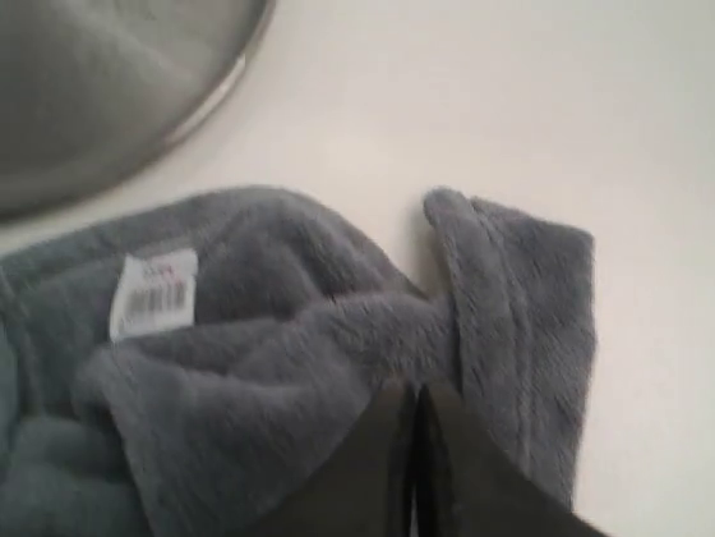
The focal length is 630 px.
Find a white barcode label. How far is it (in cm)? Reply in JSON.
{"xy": [157, 294], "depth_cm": 24.1}
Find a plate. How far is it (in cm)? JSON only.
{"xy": [90, 90], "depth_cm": 28.9}
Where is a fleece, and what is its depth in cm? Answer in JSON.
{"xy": [282, 347], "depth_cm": 21.7}
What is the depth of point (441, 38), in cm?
29.7
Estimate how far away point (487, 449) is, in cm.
8.9
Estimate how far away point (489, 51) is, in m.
0.296
